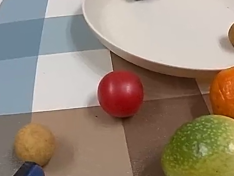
Is the red tomato at [120, 93] small enough across to fit a 0.6 in opening? (yes/no)
=> no
